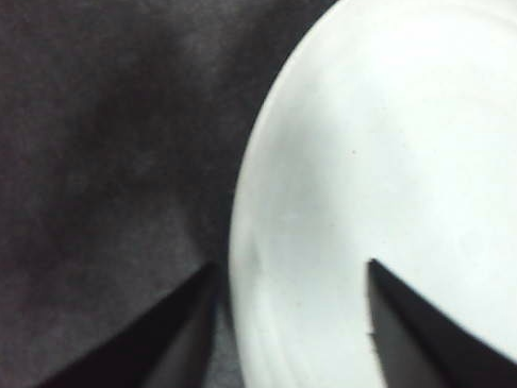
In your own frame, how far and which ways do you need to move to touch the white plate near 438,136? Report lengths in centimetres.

right 5.7 cm / up 1.2 cm / forward 8.0 cm

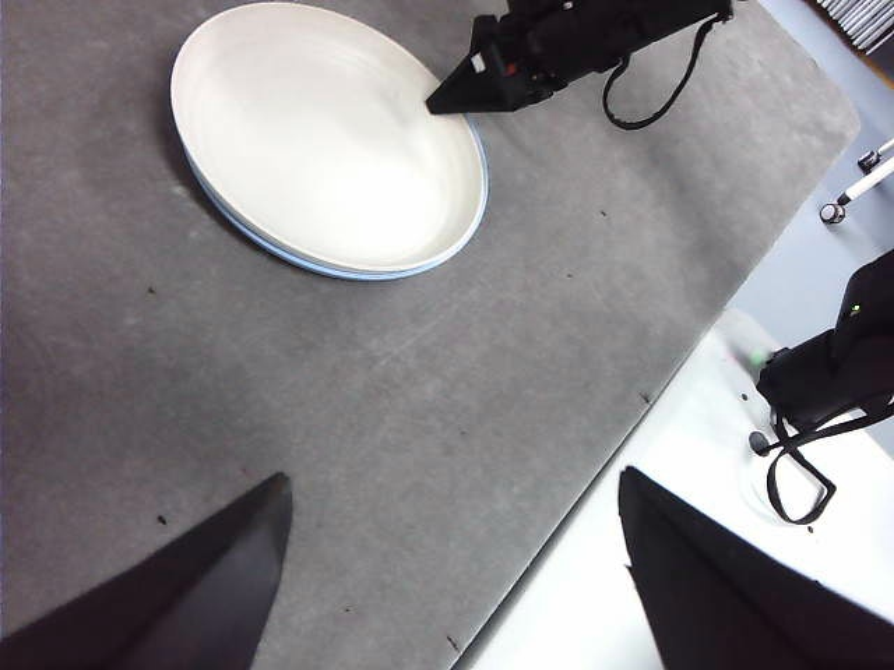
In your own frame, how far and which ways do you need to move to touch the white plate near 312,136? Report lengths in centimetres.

left 9.9 cm / up 4.7 cm / forward 34.6 cm

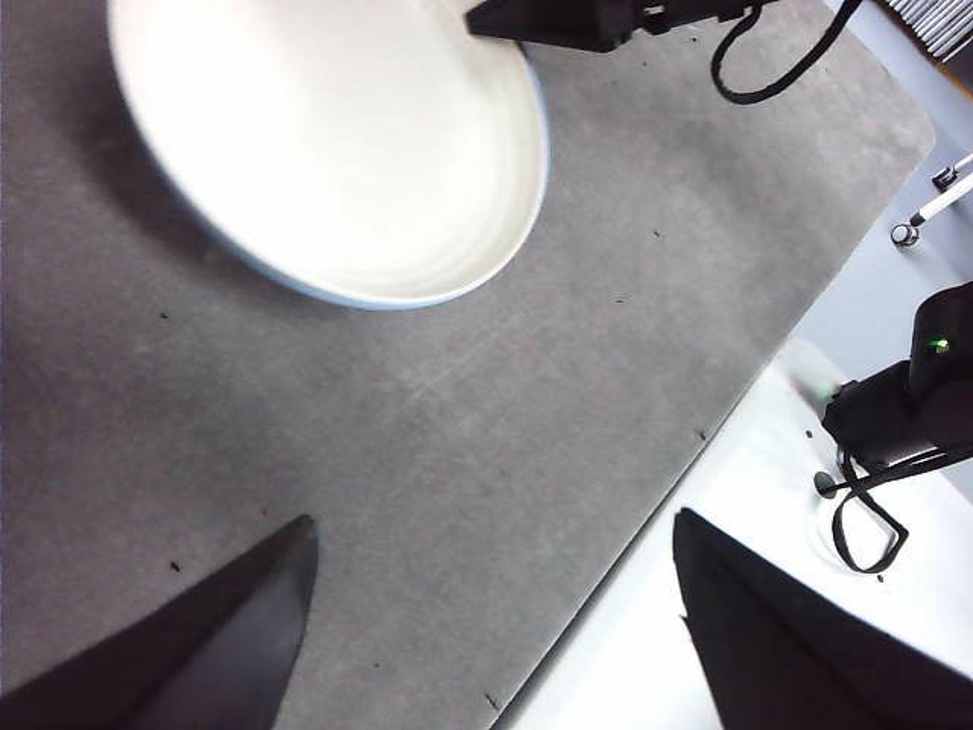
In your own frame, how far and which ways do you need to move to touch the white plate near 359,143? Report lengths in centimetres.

left 7.8 cm / up 5.2 cm / forward 29.8 cm

